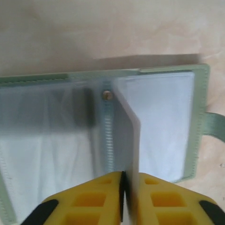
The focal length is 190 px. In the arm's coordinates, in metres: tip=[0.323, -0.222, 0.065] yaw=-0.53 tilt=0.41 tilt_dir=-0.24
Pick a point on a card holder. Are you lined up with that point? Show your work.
Card holder: at (166, 119)
Where the gripper would land: (108, 147)
Offset right in the picture ≈ 0.046 m
Offset up in the picture ≈ 0.013 m
Picture right, in the arm's axes = (cos(yaw), sin(yaw)) = (cos(-0.53), sin(-0.53)) = (0.863, -0.506)
Picture up, in the arm's axes = (-sin(yaw), cos(yaw)) = (0.506, 0.863)
Move = offset right × picture right + offset up × picture up = 0.046 × (0.863, -0.506) + 0.013 × (0.506, 0.863) = (0.046, -0.012) m
New position = tip + move = (0.323, -0.222) + (0.046, -0.012) = (0.369, -0.234) m
Distance to move = √(0.046² + (-0.012)²) = 0.048 m
Lined up (within 0.02 m)? 0.048 ≥ 0.02, so no
